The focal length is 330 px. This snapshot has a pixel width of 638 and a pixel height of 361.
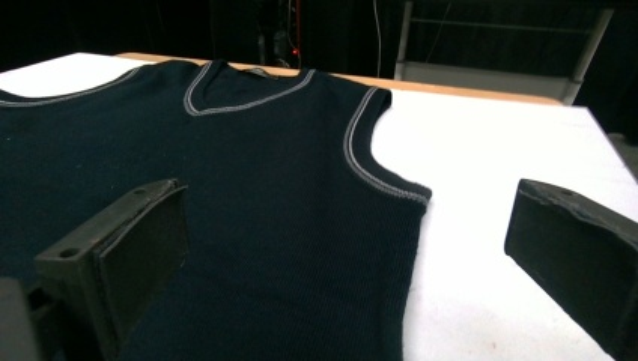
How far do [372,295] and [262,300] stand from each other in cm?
5.3

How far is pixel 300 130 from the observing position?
11.98 inches

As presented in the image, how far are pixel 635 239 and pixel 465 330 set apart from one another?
0.108 meters

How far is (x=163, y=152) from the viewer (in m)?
0.273

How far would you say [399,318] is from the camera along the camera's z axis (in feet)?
0.488

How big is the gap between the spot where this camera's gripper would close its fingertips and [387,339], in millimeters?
72

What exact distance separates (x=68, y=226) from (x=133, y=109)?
19.2cm

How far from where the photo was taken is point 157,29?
4.732 feet

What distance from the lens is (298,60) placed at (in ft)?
6.668

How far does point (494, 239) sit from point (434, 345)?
0.086m

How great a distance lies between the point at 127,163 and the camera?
0.258m

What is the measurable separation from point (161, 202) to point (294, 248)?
11.2 cm

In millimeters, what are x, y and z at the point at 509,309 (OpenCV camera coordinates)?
(95, 64, 161)

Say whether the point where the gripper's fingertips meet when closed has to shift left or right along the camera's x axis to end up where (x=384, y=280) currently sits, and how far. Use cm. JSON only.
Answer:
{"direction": "right", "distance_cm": 2.5}

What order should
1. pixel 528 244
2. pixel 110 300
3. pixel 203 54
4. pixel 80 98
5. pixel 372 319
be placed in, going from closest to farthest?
pixel 110 300 < pixel 528 244 < pixel 372 319 < pixel 80 98 < pixel 203 54

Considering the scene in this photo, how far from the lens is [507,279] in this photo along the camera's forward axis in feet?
0.576

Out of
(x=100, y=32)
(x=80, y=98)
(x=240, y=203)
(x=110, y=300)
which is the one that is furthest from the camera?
(x=100, y=32)

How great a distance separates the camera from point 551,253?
7.9 centimetres

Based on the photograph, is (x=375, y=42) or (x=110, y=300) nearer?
(x=110, y=300)

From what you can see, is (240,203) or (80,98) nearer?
(240,203)

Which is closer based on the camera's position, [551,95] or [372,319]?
[372,319]

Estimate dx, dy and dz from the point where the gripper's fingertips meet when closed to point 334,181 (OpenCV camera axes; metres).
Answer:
(0.003, -0.006, 0.121)

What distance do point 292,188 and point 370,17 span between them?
1.572m

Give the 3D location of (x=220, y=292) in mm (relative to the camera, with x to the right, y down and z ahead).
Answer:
(-48, 55, 160)

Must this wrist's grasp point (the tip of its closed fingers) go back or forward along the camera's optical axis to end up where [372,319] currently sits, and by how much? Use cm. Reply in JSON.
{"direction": "forward", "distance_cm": 3.7}

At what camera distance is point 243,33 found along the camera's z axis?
155.2 cm

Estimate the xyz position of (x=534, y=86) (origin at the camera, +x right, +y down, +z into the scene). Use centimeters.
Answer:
(96.2, -41.7, 144.3)
